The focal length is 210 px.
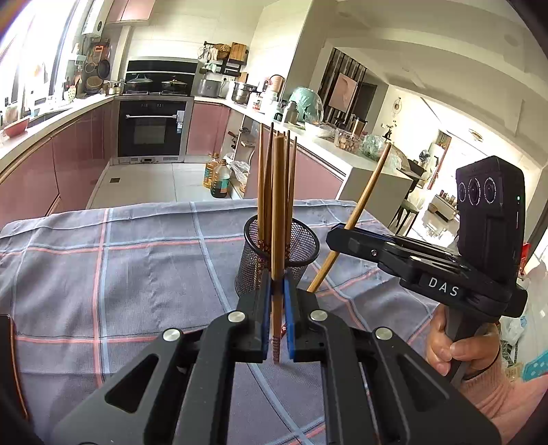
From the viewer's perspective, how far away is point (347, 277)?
1.142 ft

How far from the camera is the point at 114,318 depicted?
6.76 inches

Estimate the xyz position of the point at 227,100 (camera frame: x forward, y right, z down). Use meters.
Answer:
(1.996, -0.522, -1.320)

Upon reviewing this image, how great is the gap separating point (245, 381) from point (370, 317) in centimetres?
21.1

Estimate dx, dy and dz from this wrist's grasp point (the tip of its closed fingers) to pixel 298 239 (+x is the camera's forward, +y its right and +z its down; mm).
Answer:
(146, 30, -11)

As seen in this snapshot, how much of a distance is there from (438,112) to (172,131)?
20.264ft

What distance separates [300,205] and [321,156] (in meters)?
0.451

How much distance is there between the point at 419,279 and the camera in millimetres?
102

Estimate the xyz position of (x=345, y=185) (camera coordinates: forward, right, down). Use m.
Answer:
(0.766, 0.264, -0.137)

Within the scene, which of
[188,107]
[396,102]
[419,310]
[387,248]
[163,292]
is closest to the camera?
[387,248]

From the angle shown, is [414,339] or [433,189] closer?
[414,339]

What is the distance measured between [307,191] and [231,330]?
926mm

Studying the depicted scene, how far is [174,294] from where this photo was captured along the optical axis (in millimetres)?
235

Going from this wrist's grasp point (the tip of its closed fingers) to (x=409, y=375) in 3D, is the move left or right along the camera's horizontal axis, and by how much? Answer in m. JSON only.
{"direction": "right", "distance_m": 0.046}

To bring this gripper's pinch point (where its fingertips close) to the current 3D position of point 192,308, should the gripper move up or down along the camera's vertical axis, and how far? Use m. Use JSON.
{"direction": "down", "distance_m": 0.072}

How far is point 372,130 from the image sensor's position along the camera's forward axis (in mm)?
4050

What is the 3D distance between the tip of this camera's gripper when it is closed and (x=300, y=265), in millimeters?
86

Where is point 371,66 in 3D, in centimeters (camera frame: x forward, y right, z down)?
(297.7, 186.6, -304.2)

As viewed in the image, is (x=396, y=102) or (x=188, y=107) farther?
(x=396, y=102)

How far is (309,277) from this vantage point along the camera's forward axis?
32.3cm

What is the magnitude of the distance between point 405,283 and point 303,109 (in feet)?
5.642

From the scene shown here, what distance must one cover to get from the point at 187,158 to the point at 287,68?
4.885 feet

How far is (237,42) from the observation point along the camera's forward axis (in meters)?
2.002

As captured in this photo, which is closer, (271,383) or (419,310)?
(271,383)

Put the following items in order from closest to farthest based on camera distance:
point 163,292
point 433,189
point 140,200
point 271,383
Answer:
point 271,383, point 163,292, point 140,200, point 433,189

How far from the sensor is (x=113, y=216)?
0.290 meters

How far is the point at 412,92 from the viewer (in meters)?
3.170
